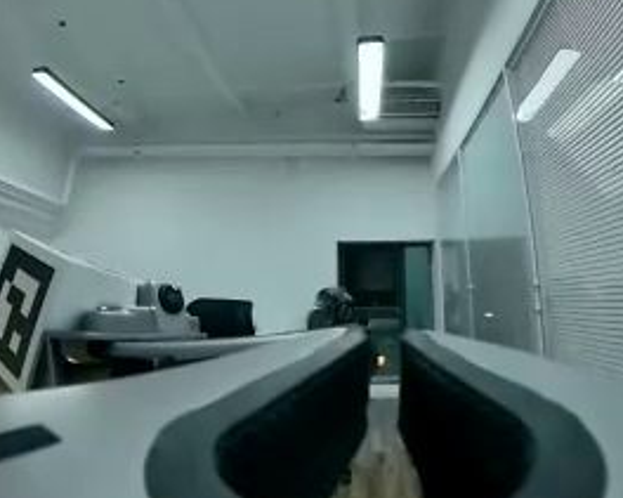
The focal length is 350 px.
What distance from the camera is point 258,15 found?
110.24 inches

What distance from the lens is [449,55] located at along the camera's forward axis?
2.814m

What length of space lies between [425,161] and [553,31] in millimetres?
3206

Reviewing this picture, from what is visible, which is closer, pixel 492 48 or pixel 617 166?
pixel 617 166

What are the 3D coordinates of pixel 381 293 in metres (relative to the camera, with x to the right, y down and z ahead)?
(0.836, 0.564, 4.394)

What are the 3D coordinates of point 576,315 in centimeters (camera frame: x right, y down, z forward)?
(99.0, 30.5, 116.8)

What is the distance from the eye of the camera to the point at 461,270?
2.992 metres

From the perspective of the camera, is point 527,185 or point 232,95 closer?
point 527,185

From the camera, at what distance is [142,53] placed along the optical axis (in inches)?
129.64

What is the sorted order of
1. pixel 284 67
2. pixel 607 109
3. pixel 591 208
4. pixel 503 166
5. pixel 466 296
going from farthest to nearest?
pixel 284 67 → pixel 466 296 → pixel 503 166 → pixel 591 208 → pixel 607 109

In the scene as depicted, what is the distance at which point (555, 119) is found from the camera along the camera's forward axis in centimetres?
118.7

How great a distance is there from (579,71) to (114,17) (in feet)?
12.199

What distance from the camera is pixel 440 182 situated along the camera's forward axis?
146.94 inches

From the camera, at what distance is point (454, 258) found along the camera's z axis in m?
3.233

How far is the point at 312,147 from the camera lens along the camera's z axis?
13.761ft

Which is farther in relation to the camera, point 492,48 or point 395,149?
point 395,149

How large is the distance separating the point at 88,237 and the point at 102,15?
112.50 inches

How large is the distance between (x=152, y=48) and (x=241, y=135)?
5.002ft

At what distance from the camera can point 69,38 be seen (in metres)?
3.005

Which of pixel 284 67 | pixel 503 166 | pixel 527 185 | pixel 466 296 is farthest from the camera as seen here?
pixel 284 67

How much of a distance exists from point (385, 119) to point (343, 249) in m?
1.652

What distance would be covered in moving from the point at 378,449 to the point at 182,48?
4005mm

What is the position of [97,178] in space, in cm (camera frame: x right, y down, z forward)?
(-296.1, -84.0, 464.3)
